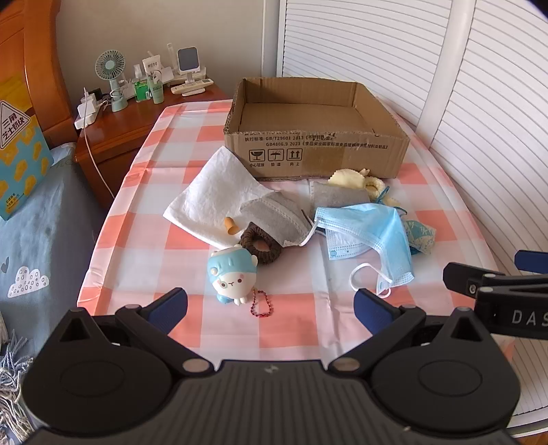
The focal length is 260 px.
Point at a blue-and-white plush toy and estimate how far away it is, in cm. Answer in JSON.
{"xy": [231, 268], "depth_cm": 22.0}
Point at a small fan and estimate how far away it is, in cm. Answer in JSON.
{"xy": [109, 65], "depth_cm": 54.1}
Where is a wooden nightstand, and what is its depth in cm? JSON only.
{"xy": [116, 135], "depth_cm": 55.1}
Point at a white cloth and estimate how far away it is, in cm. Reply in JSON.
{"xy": [215, 195], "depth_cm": 30.3}
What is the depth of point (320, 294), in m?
0.247
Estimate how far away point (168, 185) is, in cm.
34.3
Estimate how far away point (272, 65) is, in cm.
96.4
